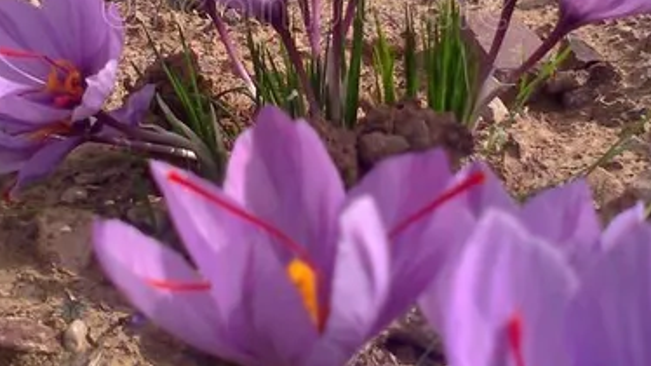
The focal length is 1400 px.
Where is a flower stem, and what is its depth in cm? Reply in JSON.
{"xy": [300, 70], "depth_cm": 36.8}
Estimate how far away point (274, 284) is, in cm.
20.0
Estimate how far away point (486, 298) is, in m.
0.179
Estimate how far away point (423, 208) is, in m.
0.207
